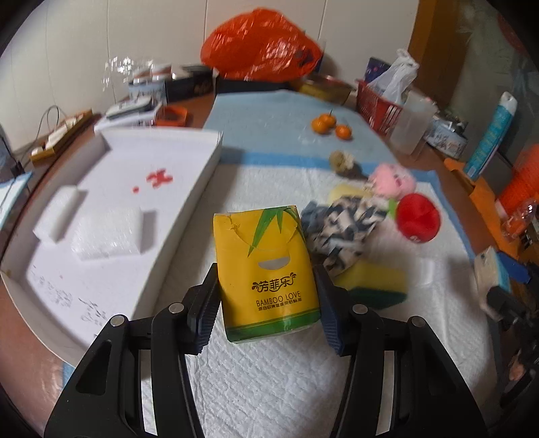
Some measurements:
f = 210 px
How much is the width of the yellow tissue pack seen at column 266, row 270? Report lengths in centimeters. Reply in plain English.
About 4.9 cm across.
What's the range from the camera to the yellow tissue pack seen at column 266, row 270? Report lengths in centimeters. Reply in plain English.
The yellow tissue pack seen at column 266, row 270 sits about 10.1 cm away.
